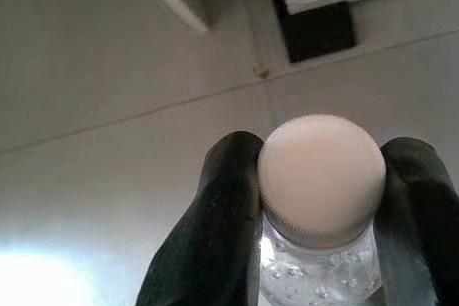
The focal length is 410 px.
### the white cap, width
26 mm.

